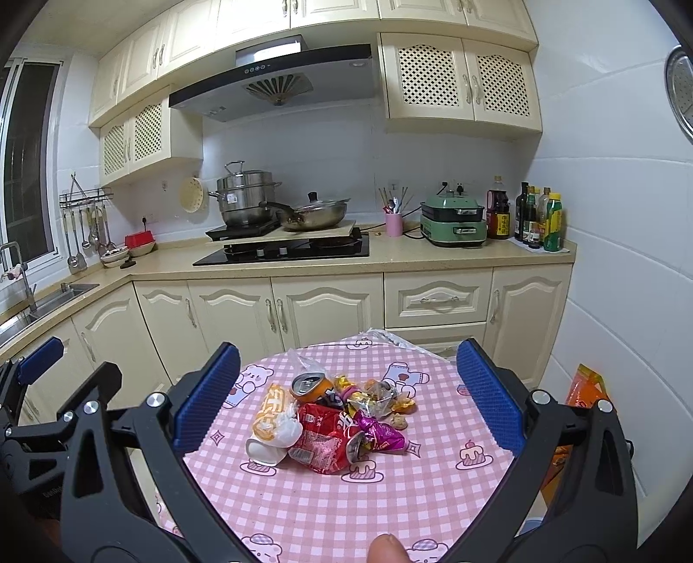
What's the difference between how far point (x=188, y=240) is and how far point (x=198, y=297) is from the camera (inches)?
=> 20.8
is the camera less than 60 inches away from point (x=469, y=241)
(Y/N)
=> Y.
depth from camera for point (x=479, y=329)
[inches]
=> 37.3
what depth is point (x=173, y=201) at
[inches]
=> 58.4
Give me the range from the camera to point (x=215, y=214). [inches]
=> 58.5
